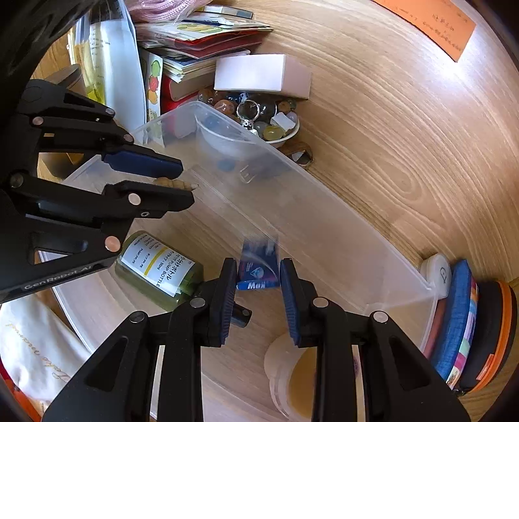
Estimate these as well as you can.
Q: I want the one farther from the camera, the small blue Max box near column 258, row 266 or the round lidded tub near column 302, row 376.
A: small blue Max box
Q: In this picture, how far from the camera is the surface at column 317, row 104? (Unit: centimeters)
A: 19.0
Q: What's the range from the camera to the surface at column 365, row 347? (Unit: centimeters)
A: 5.9
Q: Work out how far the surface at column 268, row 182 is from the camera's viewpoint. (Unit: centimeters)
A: 15.6
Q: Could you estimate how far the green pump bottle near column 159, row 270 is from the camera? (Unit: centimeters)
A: 10.6
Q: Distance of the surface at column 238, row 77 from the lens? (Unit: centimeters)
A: 14.4
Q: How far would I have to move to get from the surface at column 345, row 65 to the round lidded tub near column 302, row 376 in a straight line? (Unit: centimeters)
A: 24.6
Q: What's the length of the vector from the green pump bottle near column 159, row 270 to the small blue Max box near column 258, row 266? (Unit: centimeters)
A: 6.1
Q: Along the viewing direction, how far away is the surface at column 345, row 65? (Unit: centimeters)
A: 14.1
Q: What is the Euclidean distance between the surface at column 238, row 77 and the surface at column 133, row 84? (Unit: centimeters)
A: 11.6
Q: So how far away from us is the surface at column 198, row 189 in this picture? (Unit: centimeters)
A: 18.9
